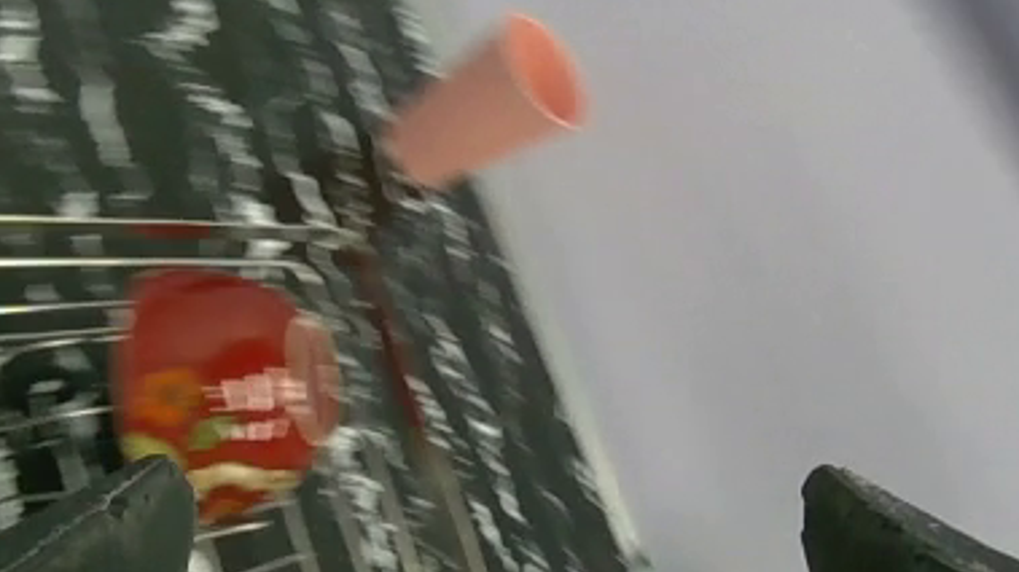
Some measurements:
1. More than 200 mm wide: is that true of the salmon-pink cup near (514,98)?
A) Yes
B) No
B) No
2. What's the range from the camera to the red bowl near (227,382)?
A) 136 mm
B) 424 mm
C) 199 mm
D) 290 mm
B) 424 mm
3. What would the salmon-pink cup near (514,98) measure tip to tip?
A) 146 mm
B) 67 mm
A) 146 mm
